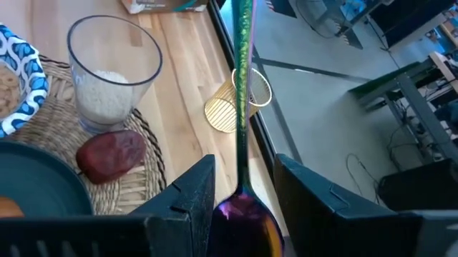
- width of the red fruit at (110, 153)?
A. 112 mm
B. 52 mm
C. 24 mm
- B. 52 mm
- How far back from the lens is the red fruit at (110, 153)?
A. 149 mm
B. 265 mm
- B. 265 mm
